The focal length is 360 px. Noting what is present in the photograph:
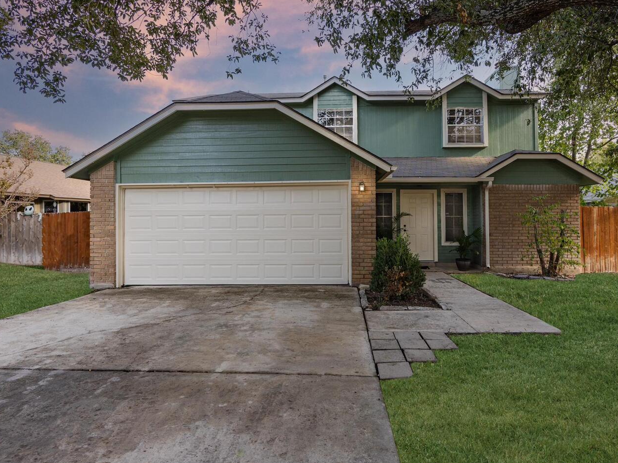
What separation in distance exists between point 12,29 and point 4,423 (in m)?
7.18

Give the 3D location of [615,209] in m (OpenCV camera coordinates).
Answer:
(8.54, -0.63, 9.67)

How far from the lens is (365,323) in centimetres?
519

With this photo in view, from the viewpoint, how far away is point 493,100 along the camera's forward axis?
39.3 feet

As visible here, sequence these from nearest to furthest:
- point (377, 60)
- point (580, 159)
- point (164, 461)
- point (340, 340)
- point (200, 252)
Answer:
point (164, 461) < point (340, 340) < point (377, 60) < point (200, 252) < point (580, 159)

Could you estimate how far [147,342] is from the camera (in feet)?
14.9

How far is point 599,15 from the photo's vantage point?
5800mm

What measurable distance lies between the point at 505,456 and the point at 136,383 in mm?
3000

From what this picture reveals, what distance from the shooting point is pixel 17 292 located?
26.5 feet

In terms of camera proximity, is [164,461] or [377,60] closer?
[164,461]

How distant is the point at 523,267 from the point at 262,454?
32.7 ft

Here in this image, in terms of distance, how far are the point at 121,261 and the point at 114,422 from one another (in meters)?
6.47

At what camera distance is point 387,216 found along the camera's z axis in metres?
11.3

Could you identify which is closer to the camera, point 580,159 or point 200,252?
point 200,252

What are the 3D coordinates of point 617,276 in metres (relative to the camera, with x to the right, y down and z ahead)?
(7.88, 1.15, 8.88)

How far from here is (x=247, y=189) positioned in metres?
8.38

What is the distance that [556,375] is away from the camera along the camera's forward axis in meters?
3.32

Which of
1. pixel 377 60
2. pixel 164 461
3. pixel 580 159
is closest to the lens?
pixel 164 461

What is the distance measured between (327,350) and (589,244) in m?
9.62

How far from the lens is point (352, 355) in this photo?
391 cm

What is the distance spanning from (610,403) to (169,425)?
11.1ft

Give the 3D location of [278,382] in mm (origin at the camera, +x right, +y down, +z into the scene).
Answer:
(-267, 1361, 3299)

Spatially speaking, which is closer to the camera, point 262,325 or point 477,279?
point 262,325
